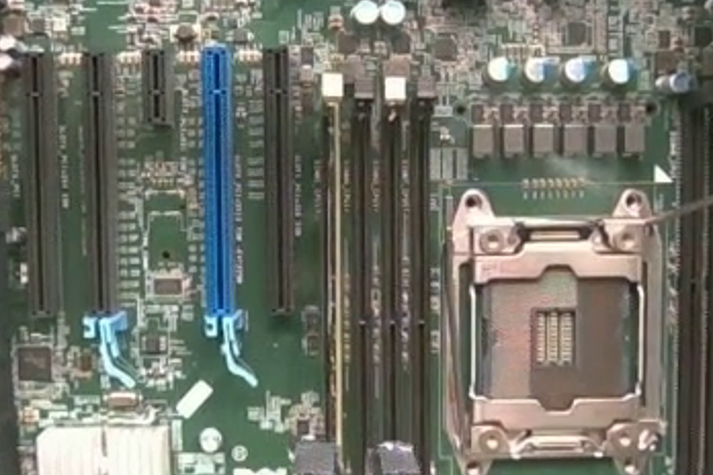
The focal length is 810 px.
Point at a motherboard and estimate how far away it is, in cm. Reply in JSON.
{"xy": [318, 168], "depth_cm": 28.3}
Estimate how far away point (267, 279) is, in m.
0.281
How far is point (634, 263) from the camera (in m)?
0.279
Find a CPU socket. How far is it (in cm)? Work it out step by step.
Location: (550, 304)
Edge pixels: (554, 220), (554, 457)
Apparent span = 457 - 220 = 237 px
Physical span ~ 8.4 cm
Depth = focal length * physical span / apparent span = 810 * 8.4 / 237 = 28.7 cm
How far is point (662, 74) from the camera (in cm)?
28.1
